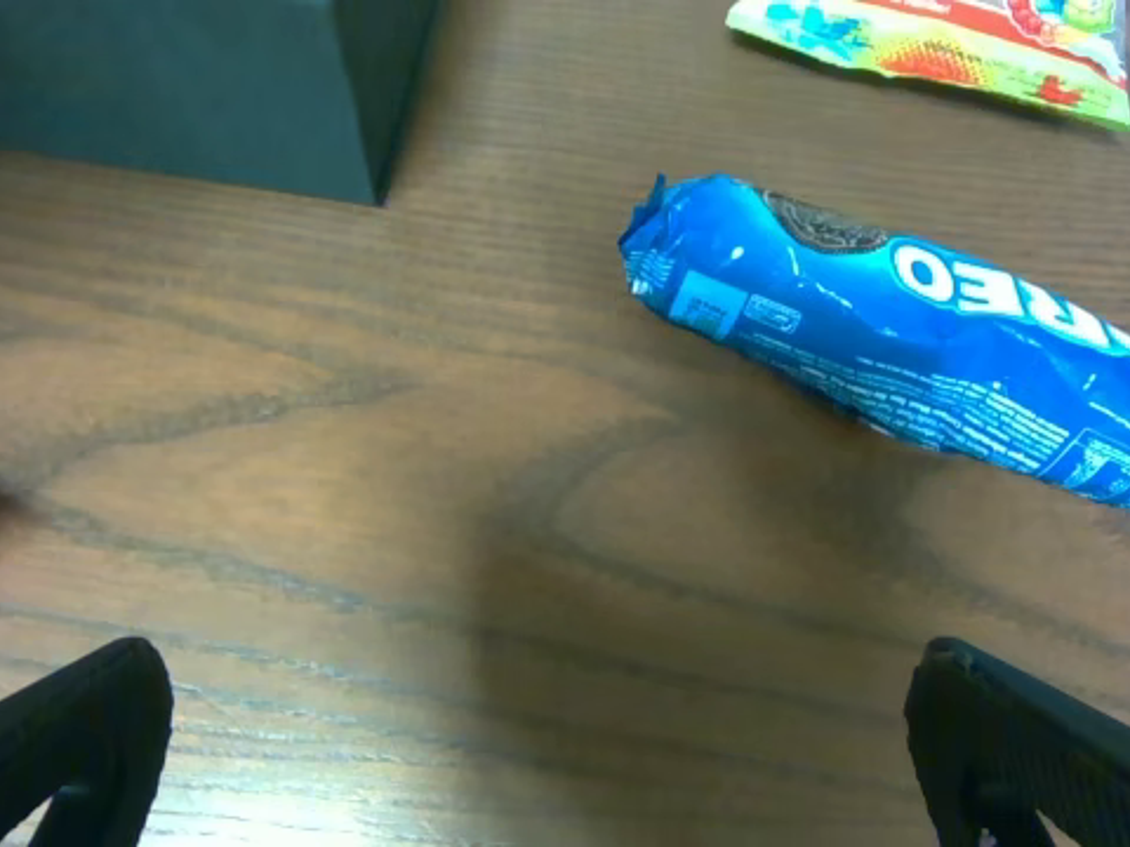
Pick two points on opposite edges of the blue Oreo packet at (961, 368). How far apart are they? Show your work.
True span ≈ 5.0 cm
Endpoints: (933, 448), (998, 269)
Span in pixels = sqrt((998 - 933)^2 + (448 - 269)^2) = 190 px
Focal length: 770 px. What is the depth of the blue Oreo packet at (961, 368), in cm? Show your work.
Distance = focal length * true span / span in pixels = 770 * 5.0 / 190 = 20.3 cm
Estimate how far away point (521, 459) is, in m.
0.21
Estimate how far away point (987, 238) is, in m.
0.25
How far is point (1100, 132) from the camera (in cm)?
26.9
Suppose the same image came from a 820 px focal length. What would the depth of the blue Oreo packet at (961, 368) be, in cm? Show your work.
Distance = focal length * true span / span in pixels = 820 * 5.0 / 190 = 21.6 cm
